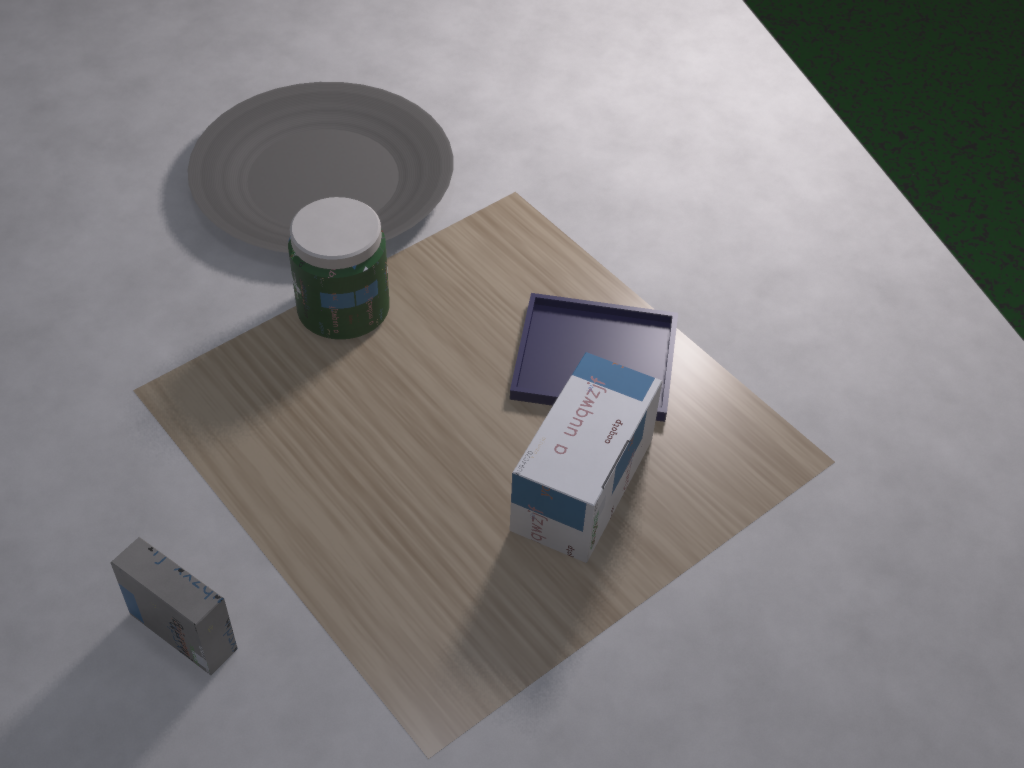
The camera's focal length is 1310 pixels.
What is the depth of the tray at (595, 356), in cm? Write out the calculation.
Physical span ≈ 13.2 cm
Edge pixels: (520, 345), (671, 367)
Span in the image = √((671 − 520)² + (367 − 345)²) = 153 px
Depth = focal length × physical span / span in the image = 1310 × 13.2 / 153 = 113.0 cm
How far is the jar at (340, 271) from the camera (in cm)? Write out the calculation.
Physical span ≈ 12.0 cm
Edge pixels: (330, 198), (350, 338)
Span in the image = √((350 − 330)² + (338 − 198)²) = 141 px
Depth = focal length × physical span / span in the image = 1310 × 12.0 / 141 = 111.5 cm
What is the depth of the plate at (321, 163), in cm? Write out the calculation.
Physical span ≈ 25.4 cm
Edge pixels: (188, 181), (450, 147)
Span in the image = √((450 − 188)² + (181 − 147)²) = 264 px
Depth = focal length × physical span / span in the image = 1310 × 25.4 / 264 = 126.0 cm
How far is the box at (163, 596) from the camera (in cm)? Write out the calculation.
Physical span ≈ 10.7 cm
Edge pixels: (115, 559), (235, 650)
Span in the image = √((235 − 115)² + (650 − 559)²) = 151 px
Depth = focal length × physical span / span in the image = 1310 × 10.7 / 151 = 92.8 cm
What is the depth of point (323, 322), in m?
1.120
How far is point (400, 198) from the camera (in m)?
1.252
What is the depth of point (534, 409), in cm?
109.6
